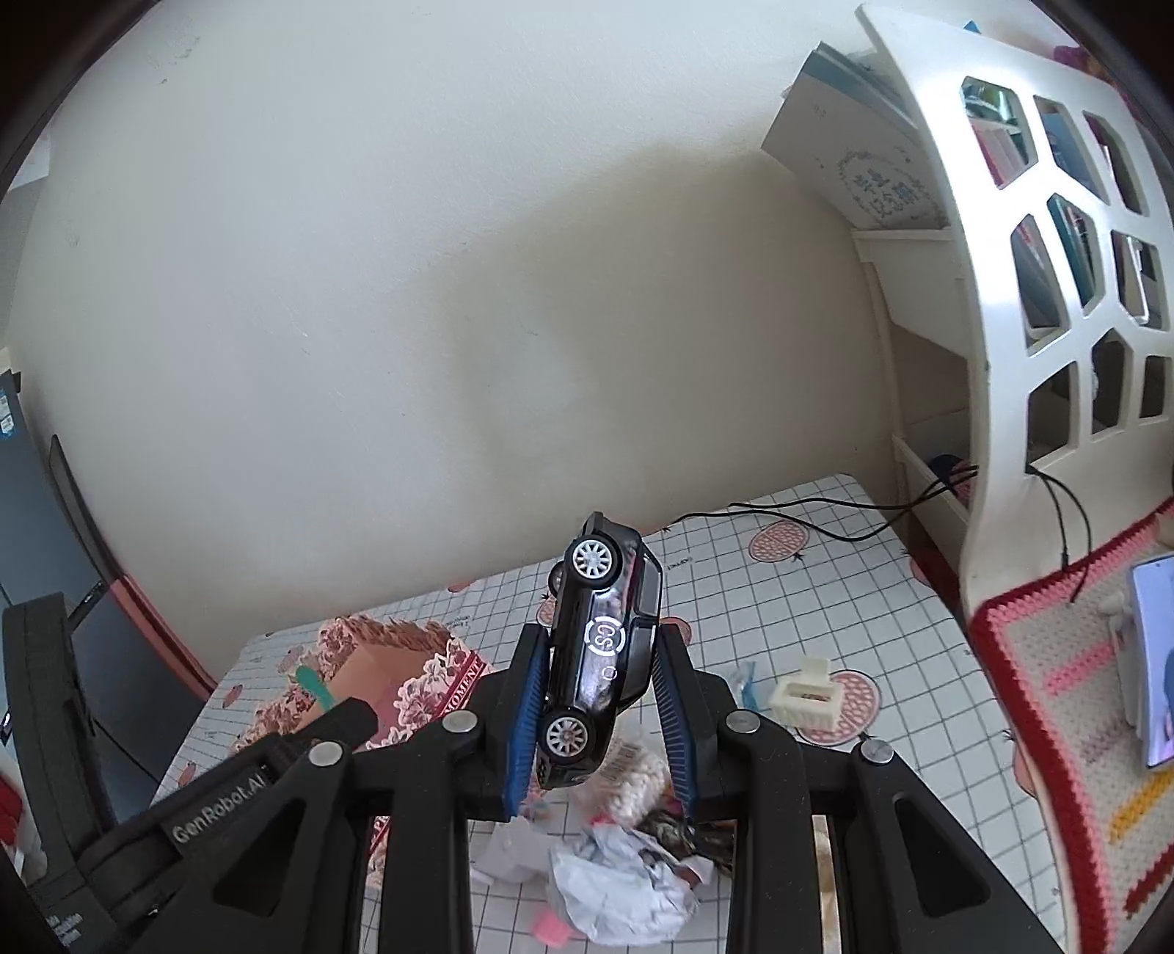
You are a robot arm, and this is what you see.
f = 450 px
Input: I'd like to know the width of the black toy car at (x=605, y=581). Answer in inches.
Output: 1.0
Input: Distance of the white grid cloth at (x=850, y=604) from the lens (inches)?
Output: 14.0
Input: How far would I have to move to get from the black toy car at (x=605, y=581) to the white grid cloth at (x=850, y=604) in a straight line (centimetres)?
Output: 34.0
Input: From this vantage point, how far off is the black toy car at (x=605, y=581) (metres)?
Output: 0.110
